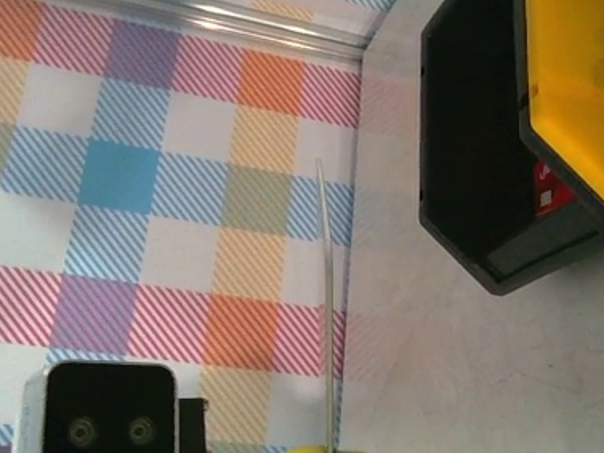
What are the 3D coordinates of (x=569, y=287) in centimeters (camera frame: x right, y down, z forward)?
(15.3, 3.5, 35.3)

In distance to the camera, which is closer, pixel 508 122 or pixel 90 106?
pixel 508 122

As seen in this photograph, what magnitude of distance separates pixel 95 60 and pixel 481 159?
605 millimetres

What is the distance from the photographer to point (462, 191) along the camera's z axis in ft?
1.268

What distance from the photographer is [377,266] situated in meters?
0.679

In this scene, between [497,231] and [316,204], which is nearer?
[497,231]

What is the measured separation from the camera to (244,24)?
2.874ft

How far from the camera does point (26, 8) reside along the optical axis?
2.723 feet

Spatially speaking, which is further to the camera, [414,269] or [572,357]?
[414,269]

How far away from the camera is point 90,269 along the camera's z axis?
0.756 meters

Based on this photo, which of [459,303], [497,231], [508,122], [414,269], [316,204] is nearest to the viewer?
[497,231]

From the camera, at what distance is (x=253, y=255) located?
0.811 m

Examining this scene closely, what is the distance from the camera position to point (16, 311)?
724 millimetres

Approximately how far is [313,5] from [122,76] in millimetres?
268

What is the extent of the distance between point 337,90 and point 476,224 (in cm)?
56.5

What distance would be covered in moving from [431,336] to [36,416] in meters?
0.388

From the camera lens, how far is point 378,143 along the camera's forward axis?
2.437ft

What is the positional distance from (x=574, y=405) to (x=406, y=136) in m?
0.380

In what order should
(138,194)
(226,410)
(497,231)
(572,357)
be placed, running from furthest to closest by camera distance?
1. (138,194)
2. (226,410)
3. (497,231)
4. (572,357)

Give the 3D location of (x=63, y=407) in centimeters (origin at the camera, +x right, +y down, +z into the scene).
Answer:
(-6.9, 5.2, 18.1)

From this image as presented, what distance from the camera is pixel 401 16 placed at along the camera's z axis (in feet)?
2.431

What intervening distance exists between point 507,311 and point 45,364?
532mm

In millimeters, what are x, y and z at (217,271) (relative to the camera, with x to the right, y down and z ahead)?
(-106, 57, 793)
